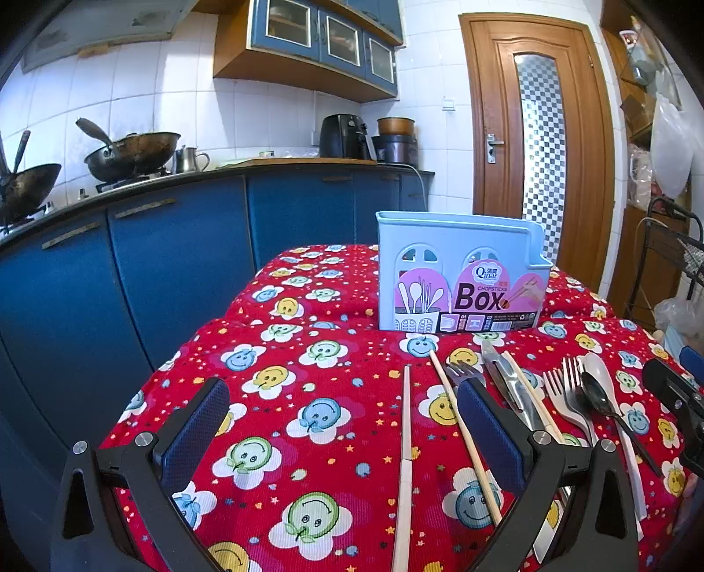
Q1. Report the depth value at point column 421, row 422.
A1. Somewhere near 0.159 m.

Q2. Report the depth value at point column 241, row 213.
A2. Somewhere near 0.664 m.

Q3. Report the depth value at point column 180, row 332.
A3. Somewhere near 0.606 m.

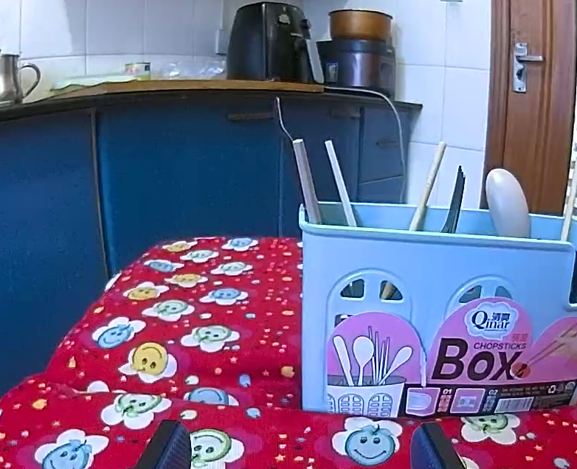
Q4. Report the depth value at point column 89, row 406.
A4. Somewhere near 0.237 m.

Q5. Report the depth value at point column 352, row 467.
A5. Somewhere near 0.199 m.

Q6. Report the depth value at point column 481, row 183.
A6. Somewhere near 1.527 m.

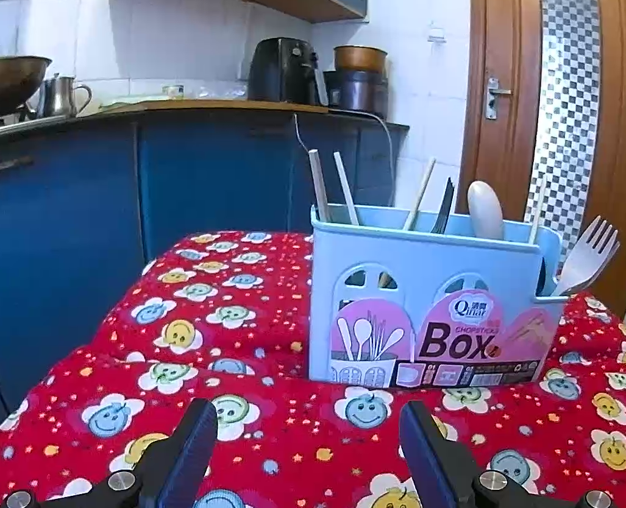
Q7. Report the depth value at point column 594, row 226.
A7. Somewhere near 0.217 m.

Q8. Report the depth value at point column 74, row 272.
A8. Somewhere near 0.579 m.

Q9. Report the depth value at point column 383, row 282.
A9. Somewhere near 0.219 m.

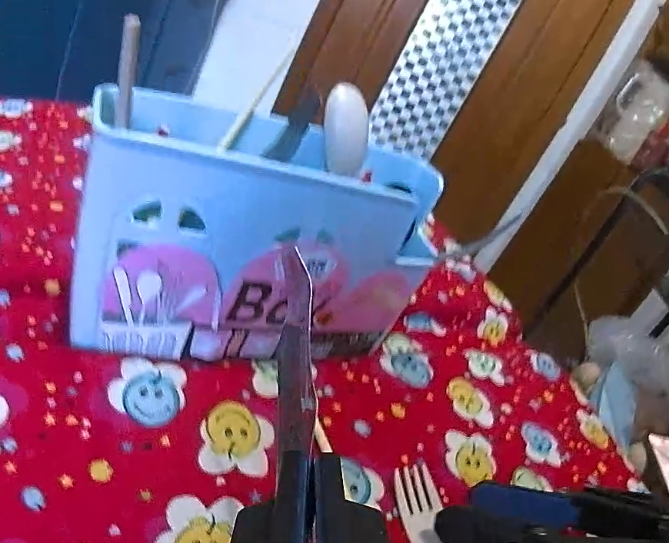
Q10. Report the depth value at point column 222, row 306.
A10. Somewhere near 0.211 m.

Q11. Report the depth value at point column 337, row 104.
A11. Somewhere near 0.243 m.

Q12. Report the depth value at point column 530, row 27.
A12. Somewhere near 1.291 m.

